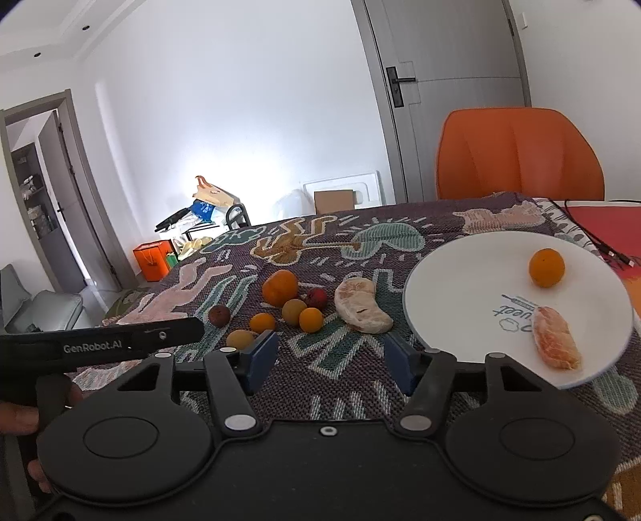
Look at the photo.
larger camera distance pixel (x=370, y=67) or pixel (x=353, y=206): pixel (x=353, y=206)
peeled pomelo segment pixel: (x=557, y=344)
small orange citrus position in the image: (x=546, y=267)
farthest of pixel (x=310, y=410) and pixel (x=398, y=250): pixel (x=398, y=250)
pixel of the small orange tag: small orange tag not visible
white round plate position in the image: (x=461, y=277)
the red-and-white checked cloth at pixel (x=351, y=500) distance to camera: not visible
